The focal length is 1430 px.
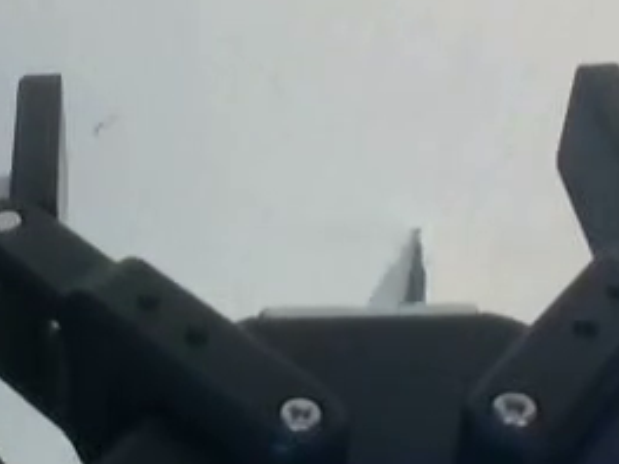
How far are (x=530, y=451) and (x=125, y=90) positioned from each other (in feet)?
1.641

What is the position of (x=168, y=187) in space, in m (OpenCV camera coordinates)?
(-0.064, -0.021, 0.655)

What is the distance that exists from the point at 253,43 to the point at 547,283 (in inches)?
8.01

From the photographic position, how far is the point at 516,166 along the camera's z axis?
2.178 ft

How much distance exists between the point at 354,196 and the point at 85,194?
0.406ft

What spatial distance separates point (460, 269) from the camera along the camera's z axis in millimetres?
703

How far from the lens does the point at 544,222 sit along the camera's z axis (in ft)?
2.257

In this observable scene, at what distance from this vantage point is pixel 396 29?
609 millimetres

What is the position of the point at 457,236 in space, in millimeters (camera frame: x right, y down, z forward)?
(69, 3, 689)

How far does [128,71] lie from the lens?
611mm

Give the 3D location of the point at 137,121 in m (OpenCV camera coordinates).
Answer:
(-0.075, -0.049, 0.629)

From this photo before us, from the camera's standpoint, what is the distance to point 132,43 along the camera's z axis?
60.2 centimetres

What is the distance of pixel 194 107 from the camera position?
62.6cm

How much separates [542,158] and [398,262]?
85mm

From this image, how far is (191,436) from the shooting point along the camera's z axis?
0.473 feet

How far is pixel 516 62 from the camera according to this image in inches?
24.62
